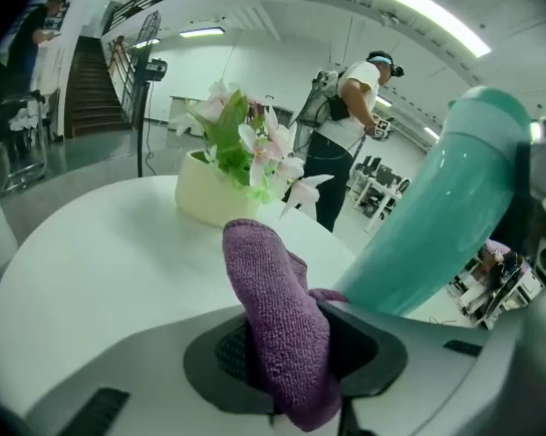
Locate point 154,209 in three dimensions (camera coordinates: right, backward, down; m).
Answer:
(-0.166, -0.188, -0.012)

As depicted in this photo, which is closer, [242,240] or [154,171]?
[242,240]

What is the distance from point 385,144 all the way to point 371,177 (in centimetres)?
226.8

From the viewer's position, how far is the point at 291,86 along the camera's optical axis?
2441 mm

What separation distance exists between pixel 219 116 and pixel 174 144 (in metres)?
2.555

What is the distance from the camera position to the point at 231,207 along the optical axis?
0.189 metres

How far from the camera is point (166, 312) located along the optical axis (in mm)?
101

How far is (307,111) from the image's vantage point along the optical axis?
0.797 meters

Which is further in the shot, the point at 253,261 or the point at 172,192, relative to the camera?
the point at 172,192

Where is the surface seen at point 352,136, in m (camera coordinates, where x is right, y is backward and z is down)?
(0.487, -0.814, -0.521)

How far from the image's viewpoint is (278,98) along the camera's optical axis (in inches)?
102.49

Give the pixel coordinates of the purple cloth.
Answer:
[282, 333]

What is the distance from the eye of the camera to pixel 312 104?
76.5cm

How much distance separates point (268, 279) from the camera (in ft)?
0.219

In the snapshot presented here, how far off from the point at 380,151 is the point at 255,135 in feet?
18.123

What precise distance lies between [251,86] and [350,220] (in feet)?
10.987

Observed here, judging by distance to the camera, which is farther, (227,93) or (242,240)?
(227,93)

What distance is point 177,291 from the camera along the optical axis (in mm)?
119
